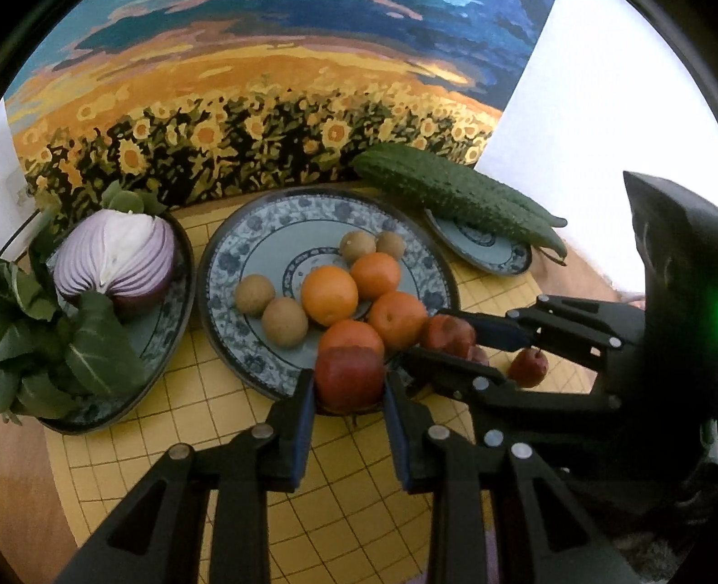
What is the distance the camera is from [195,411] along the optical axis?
0.12 meters

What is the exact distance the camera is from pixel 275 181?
23.1cm

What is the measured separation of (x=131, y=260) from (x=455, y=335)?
6.83 inches

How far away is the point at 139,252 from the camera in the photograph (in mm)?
115

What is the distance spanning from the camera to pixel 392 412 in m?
0.09

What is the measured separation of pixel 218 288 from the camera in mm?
155

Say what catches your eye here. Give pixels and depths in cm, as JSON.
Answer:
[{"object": "big blue patterned plate", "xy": [250, 234], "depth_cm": 18.6}, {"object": "purple onion", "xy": [116, 259], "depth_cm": 10.6}, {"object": "yellow mat", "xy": [349, 493], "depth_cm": 12.3}, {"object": "sunflower painting", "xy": [268, 116], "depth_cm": 17.5}, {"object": "red apple", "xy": [349, 377], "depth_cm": 10.2}]

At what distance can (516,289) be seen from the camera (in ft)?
0.81

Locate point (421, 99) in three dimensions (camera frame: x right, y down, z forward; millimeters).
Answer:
(62, -185, 216)

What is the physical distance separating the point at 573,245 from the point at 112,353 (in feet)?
1.86

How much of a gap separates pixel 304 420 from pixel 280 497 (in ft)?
0.24

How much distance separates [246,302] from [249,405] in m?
0.06

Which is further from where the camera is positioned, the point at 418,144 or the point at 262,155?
the point at 418,144

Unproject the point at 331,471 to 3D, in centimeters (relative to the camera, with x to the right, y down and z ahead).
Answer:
(-1.4, 9.7, 12.7)

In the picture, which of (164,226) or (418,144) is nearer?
(164,226)

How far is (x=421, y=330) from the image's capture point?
0.15 meters

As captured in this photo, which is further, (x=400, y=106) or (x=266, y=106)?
(x=400, y=106)

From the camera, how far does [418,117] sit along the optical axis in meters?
0.23
